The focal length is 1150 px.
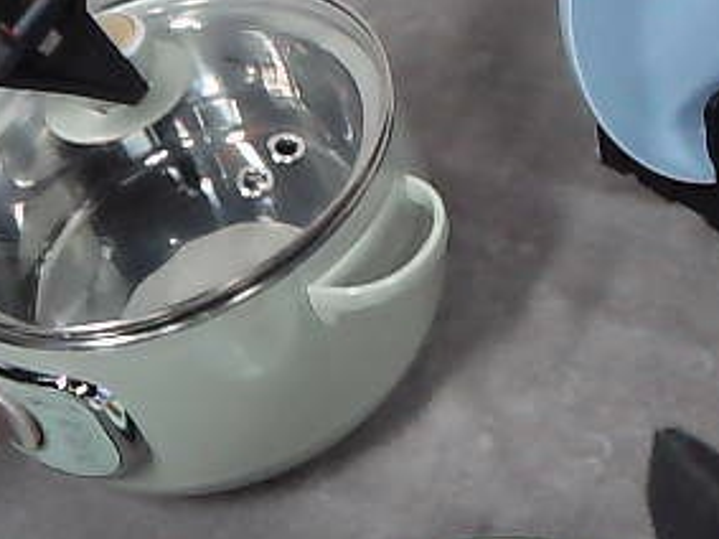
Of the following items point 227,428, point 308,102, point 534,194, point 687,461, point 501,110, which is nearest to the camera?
point 687,461

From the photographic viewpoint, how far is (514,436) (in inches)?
21.50

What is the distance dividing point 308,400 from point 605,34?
0.730 ft

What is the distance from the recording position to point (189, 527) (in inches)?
21.72

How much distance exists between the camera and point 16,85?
18.54 inches

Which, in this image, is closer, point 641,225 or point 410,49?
point 641,225

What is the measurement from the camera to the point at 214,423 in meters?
0.49

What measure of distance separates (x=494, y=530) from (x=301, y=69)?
0.24m

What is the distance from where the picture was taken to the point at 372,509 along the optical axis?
53.8cm

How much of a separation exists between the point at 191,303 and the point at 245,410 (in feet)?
0.19

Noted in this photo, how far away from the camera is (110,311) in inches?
23.97

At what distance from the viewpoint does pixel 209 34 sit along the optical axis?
599 millimetres

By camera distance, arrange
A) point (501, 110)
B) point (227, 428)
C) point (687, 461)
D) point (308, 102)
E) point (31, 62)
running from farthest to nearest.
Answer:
point (501, 110)
point (308, 102)
point (227, 428)
point (31, 62)
point (687, 461)

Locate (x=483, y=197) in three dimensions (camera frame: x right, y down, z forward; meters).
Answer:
(0.069, -0.041, 0.648)

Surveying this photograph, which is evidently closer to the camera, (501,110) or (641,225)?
(641,225)

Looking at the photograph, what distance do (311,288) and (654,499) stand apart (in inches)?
14.05

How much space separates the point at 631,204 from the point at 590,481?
165 mm

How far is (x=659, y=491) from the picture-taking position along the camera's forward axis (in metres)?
0.11

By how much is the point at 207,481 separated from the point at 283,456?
36 millimetres

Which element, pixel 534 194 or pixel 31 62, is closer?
pixel 31 62

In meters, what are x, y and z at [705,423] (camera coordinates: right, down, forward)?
(0.151, 0.067, 0.531)

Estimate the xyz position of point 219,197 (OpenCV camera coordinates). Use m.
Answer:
(-0.078, -0.041, 0.639)

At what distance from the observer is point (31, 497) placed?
0.58 meters
